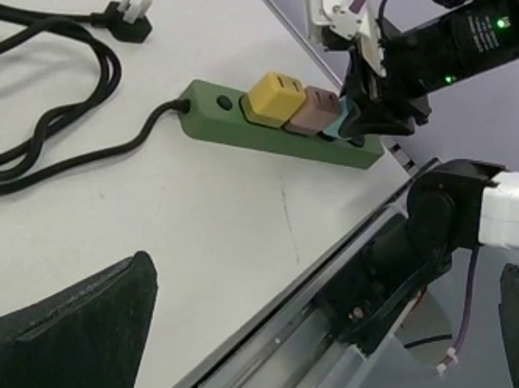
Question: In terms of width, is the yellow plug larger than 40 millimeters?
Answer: Yes

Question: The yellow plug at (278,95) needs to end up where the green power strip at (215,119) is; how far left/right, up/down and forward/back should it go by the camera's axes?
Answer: Left 53 millimeters, then down 22 millimeters, then back 8 millimeters

